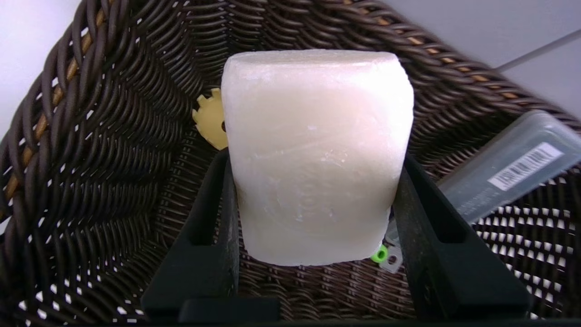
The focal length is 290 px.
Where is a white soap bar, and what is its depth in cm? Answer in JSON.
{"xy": [319, 102], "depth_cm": 8.4}
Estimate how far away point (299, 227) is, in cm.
10.4
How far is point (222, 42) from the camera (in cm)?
18.2
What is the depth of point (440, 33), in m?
0.15
